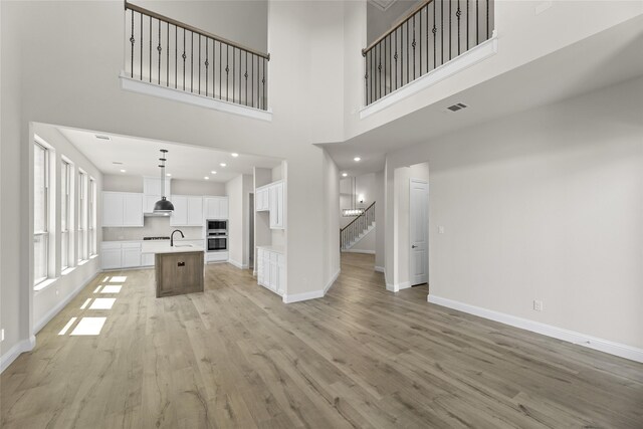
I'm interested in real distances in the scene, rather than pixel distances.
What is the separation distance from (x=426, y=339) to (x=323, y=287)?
7.43ft

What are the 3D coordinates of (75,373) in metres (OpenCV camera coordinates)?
(-2.37, 1.53, 2.57)

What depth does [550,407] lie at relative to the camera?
2.07m

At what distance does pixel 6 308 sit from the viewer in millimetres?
2664

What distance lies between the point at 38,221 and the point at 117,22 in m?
2.95

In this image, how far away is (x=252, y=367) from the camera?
8.75ft

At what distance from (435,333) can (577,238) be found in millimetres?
2018

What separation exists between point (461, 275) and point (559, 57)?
10.1 ft

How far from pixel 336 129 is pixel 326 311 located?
3213mm

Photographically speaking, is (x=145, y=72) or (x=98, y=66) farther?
(x=145, y=72)

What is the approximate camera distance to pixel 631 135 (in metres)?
2.81

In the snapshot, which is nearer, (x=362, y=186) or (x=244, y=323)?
(x=244, y=323)

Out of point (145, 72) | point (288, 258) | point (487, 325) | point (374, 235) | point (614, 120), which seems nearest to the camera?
point (614, 120)

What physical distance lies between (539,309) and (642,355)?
884mm

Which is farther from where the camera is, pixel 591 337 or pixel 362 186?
pixel 362 186

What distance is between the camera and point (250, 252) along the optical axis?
8.97 meters

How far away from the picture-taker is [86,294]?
5258 mm

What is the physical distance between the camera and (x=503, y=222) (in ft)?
12.5

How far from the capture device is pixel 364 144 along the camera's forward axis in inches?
201

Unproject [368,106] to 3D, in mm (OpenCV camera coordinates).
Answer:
(754, -1734, 4297)

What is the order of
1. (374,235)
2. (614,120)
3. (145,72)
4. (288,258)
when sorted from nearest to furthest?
(614,120)
(288,258)
(145,72)
(374,235)

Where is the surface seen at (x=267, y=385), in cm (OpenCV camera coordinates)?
(-48, 152, 236)

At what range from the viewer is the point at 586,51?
2.33 meters
